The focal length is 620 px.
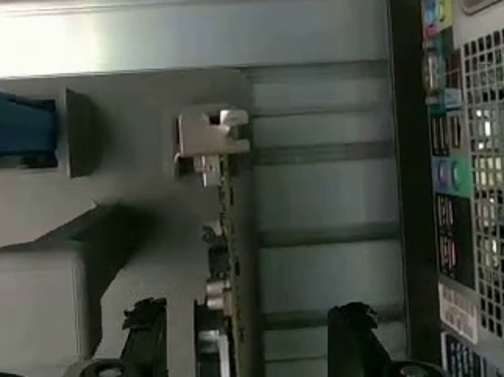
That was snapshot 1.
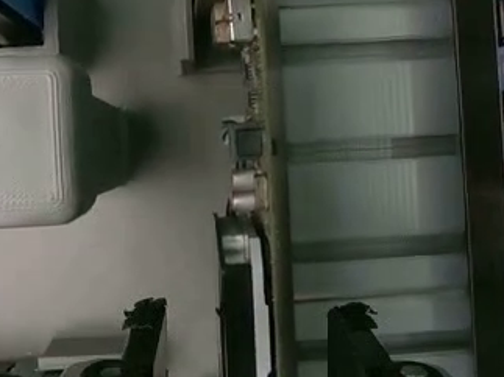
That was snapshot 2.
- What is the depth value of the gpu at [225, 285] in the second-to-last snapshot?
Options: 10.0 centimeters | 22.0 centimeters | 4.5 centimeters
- 22.0 centimeters
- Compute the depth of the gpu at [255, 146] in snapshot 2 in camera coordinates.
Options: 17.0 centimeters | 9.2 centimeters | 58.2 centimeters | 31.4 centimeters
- 17.0 centimeters
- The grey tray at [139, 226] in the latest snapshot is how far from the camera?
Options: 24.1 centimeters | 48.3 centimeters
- 24.1 centimeters
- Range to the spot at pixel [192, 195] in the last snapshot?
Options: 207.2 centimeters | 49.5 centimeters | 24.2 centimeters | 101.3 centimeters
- 24.2 centimeters
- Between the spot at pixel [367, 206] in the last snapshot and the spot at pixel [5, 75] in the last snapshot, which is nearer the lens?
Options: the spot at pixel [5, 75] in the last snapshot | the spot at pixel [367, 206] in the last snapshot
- the spot at pixel [5, 75] in the last snapshot
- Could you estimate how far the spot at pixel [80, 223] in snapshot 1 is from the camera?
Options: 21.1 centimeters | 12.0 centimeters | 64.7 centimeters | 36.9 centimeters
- 21.1 centimeters
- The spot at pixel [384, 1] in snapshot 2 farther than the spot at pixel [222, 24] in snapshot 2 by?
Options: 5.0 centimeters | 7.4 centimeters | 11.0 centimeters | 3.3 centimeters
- 7.4 centimeters
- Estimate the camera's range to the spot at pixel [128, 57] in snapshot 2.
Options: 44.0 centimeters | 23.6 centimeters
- 23.6 centimeters
